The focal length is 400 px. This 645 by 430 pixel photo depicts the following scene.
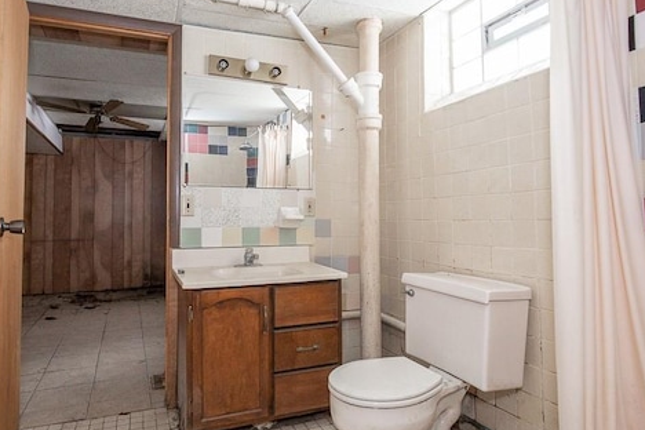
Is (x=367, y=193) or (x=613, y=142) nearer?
(x=613, y=142)

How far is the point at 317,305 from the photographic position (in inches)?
78.2

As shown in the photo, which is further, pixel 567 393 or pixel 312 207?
pixel 312 207

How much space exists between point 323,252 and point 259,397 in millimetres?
997

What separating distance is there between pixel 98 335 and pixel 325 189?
2.59 meters

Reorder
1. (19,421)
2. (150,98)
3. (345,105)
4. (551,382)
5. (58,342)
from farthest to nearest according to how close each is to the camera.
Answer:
1. (150,98)
2. (58,342)
3. (345,105)
4. (19,421)
5. (551,382)

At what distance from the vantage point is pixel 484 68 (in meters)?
2.10

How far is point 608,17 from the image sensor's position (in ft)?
4.48

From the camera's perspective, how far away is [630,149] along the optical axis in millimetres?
1288

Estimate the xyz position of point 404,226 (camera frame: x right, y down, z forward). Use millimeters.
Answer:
(477, 76, 2381)

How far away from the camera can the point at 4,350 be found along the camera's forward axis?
139 centimetres

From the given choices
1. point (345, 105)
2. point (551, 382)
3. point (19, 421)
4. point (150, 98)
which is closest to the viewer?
point (551, 382)

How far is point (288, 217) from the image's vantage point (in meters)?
2.38

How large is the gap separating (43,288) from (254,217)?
4.31 metres

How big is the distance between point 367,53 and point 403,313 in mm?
1510

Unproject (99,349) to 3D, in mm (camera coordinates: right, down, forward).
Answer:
(-1837, 1110, 3084)

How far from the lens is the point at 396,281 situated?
7.99 feet

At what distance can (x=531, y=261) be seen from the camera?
1.64 meters

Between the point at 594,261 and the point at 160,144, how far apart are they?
220 inches

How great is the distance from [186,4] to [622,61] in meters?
1.91

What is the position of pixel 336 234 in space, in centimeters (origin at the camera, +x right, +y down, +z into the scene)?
(9, 14, 258)

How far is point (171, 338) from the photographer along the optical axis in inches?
86.5

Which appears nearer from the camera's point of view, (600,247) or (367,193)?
(600,247)
